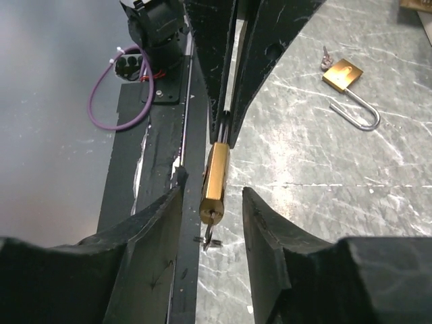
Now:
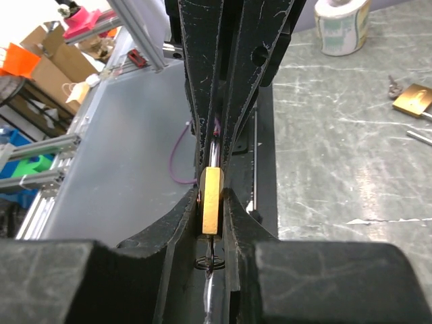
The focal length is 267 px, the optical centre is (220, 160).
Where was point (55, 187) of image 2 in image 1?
out of view
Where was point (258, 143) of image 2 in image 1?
[190, 95]
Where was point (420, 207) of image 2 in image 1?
[330, 174]
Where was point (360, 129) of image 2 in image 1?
[291, 95]
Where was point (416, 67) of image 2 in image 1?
[347, 43]
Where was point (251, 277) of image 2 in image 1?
on the gripper
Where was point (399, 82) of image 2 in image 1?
[331, 54]
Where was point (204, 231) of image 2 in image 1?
moved
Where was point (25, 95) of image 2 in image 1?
out of view
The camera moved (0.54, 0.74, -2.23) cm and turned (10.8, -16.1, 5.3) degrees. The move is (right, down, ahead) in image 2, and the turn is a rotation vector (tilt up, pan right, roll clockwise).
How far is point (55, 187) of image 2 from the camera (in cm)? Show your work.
In image 1: out of view, so can't triangulate
Estimated depth: about 67.6 cm
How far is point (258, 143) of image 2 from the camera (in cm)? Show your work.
In image 1: (190, 95)
Lens distortion: small
Without the rotation = (190, 95) rotated by (-10.8, 16.1, -5.3) degrees = (262, 146)
Disparity in x = 262 - 258 = 4 px, too small to triangulate
Estimated depth: about 52.5 cm
